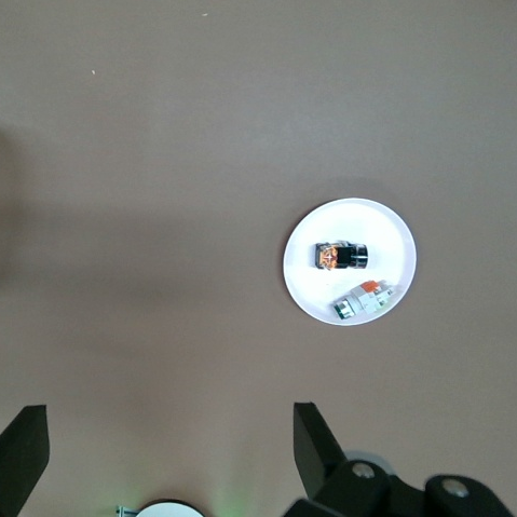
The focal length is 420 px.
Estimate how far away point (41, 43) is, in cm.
56.7
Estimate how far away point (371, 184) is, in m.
0.582
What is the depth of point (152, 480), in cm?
70.4
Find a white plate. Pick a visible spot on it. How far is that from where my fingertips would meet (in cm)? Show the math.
Where the fingertips would meet: pixel (170, 411), depth ≈ 16.4 cm
White plate: pixel (359, 220), depth ≈ 58.6 cm
Ahead = object depth − fingertip depth = 58.6 − 16.4 = 42.2 cm
Right of the fingertips ≈ 23.9 cm
Down from the fingertips ≈ -11.5 cm
Distance = √(ahead² + right² + down²) = √(42.2² + 23.9² + (-11.5)²) = 49.8 cm
